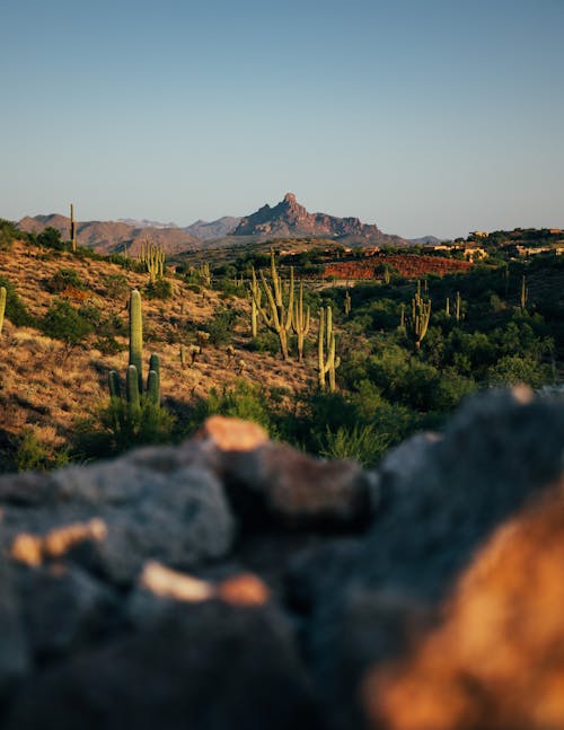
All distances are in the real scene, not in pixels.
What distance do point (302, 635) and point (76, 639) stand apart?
0.76 metres

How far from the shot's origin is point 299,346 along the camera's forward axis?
20.9 m

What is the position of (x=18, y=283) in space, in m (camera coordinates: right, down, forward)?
(-10.82, -3.34, 23.11)

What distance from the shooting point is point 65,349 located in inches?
639

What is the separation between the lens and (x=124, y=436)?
8.48 meters

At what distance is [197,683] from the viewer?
1.57 meters

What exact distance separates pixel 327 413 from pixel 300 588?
23.8 feet

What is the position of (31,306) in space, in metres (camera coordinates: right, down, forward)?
(-8.97, -2.10, 20.11)

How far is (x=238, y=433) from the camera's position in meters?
3.25

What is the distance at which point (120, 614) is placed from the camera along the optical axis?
6.55 ft

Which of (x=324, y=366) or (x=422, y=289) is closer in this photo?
(x=324, y=366)

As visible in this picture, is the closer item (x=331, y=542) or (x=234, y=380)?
(x=331, y=542)

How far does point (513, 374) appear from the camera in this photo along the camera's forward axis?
1866 centimetres

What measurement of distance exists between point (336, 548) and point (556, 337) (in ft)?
84.9

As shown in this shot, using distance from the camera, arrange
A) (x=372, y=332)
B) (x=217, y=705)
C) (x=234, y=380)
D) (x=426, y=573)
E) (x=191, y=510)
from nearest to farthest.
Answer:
(x=217, y=705)
(x=426, y=573)
(x=191, y=510)
(x=234, y=380)
(x=372, y=332)

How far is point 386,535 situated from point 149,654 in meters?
0.99

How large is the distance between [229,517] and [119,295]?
23898mm

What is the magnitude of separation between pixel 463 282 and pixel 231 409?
3412cm

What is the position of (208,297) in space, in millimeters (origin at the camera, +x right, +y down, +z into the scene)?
(-4155, -3806, 31641)

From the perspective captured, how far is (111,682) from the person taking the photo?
1561 millimetres

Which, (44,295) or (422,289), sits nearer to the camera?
(44,295)

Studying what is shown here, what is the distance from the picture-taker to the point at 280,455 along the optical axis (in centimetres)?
282

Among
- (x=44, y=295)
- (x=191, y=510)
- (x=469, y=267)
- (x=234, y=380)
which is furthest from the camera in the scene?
(x=469, y=267)
